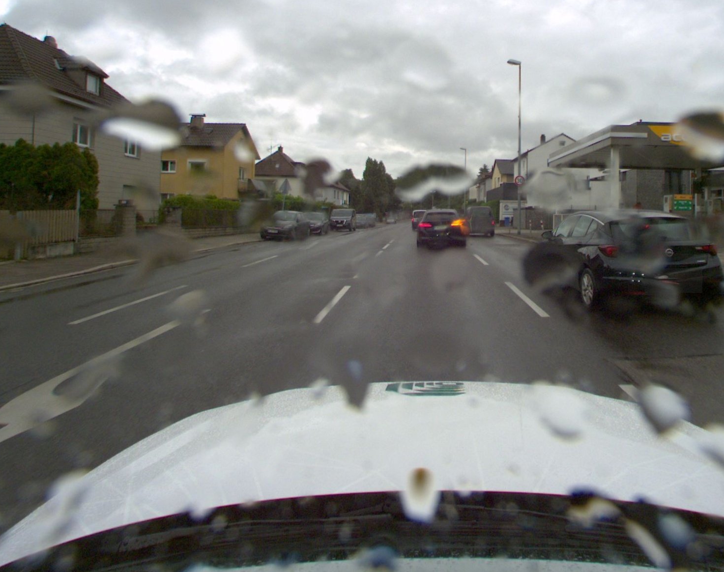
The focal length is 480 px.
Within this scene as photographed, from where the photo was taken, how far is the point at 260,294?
8.87 meters

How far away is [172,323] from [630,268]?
6.08m

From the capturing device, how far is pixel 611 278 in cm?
580

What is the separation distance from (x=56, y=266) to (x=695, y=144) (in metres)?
24.1

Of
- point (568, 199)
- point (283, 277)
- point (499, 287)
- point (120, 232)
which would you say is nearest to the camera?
point (499, 287)

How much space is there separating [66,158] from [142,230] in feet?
19.8

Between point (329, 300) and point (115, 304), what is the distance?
331cm

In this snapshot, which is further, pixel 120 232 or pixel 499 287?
pixel 120 232

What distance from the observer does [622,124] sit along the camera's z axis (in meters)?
19.6

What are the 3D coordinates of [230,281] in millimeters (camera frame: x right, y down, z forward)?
(-2662, -147, 10392)

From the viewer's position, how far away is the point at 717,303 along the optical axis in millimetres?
5689

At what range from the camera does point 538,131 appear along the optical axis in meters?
25.3

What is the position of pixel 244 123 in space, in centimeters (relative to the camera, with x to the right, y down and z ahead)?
(-1078, -1484, 4372)

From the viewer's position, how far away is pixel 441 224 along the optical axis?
1695 cm

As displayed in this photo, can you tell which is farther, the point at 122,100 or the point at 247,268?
the point at 122,100

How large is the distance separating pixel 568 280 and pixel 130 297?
24.4 feet

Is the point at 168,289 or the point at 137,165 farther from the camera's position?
the point at 137,165

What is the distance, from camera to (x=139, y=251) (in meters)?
16.4

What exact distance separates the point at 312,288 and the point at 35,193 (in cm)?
1132

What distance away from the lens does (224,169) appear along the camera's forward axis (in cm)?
4090

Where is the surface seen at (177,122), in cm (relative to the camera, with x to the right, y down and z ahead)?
(-1695, -1502, 4452)

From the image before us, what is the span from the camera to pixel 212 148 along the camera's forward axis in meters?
40.7

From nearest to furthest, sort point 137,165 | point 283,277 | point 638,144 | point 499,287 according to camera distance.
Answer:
point 499,287 → point 283,277 → point 638,144 → point 137,165
